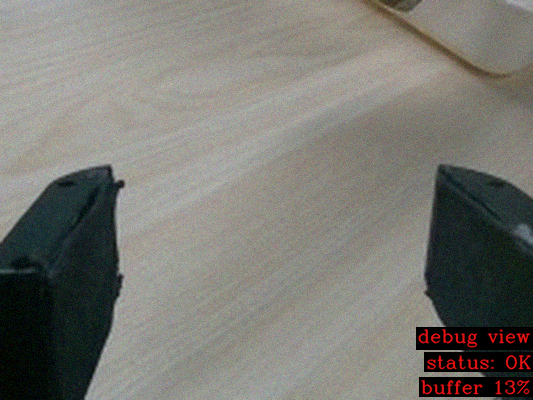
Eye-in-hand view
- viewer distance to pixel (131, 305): 19.6cm.
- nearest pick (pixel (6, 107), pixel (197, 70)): Pixel (6, 107).
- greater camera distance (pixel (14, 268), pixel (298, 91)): Pixel (298, 91).
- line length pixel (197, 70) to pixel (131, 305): 15.3cm.
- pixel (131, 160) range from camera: 24.5cm.
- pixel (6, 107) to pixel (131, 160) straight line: 6.3cm.
